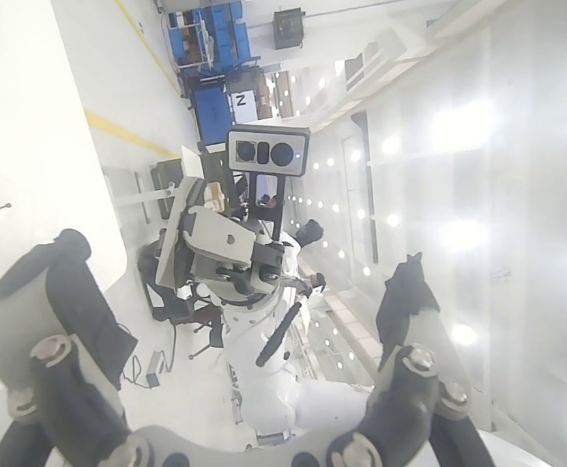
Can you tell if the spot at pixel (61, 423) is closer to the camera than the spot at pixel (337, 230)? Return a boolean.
True
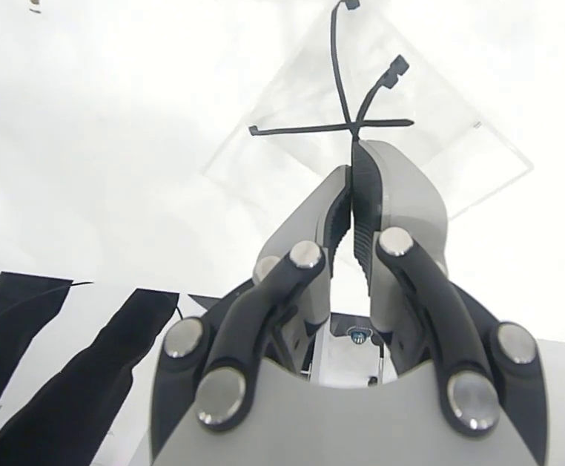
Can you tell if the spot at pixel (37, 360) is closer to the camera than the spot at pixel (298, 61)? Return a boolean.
False
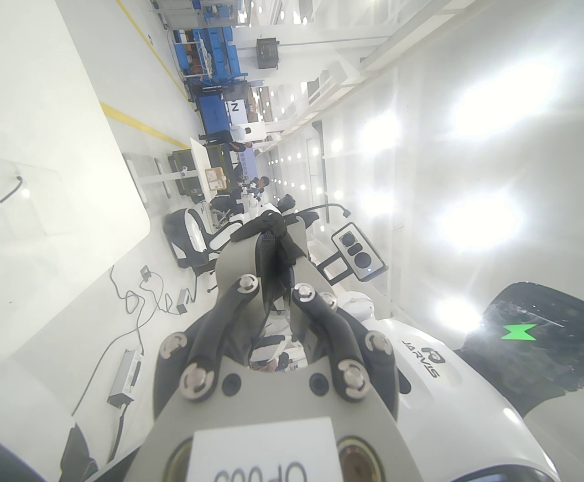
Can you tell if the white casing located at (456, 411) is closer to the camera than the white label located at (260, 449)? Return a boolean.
False
